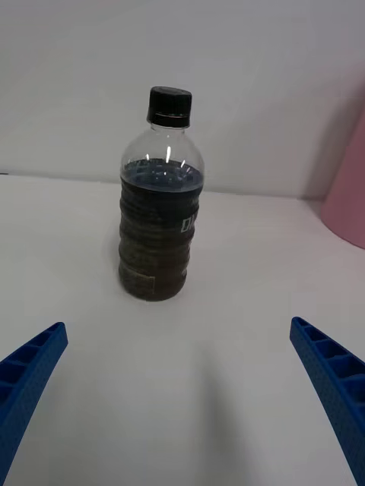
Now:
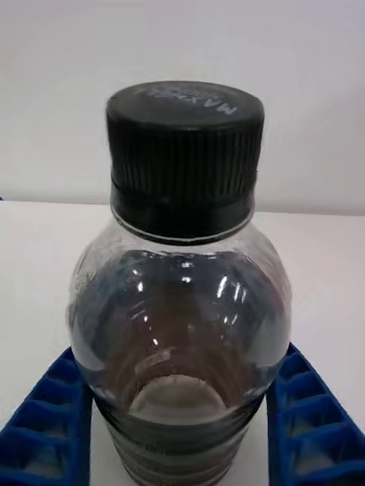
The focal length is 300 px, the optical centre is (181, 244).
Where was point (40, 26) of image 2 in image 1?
[71, 60]
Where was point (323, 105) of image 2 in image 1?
[238, 124]
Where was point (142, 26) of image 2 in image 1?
[135, 68]
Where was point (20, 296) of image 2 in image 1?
[50, 224]
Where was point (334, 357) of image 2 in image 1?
[245, 252]
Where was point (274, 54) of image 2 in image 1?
[210, 92]
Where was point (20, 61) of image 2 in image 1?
[52, 78]
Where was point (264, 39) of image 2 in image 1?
[205, 83]
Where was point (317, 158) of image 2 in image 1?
[236, 156]
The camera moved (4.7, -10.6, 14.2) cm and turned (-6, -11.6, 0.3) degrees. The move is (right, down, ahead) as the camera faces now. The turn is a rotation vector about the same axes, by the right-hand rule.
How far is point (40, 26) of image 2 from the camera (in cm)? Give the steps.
Match in image 1: (71, 60)
Lens distortion: small
With the camera's turn undone = (71, 60) rotated by (6, 11.6, -0.3) degrees = (130, 26)
Disparity in x = 130 - 40 = 90 px
Pixels from centre = 130 - 181 = -51 px
Depth = (focal length * move right - pixels from centre * move ahead) / disparity = (300 * 4.7 - (-51) * 14.2) / 90 = (1410 - (-724.2)) / 90 = 2134.2 / 90 = 23.7 cm
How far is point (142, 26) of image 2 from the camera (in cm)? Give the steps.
Match in image 1: (135, 68)
Lens distortion: small
With the camera's turn undone = (135, 68) rotated by (6, 11.6, -0.3) degrees = (194, 25)
Disparity in x = 194 - 142 = 52 px
Pixels from centre = 194 - 181 = 13 px
Depth = (focal length * move right - pixels from centre * move ahead) / disparity = (300 * 4.7 - 13 * 14.2) / 52 = (1410 - 184.6) / 52 = 1225.4 / 52 = 23.6 cm
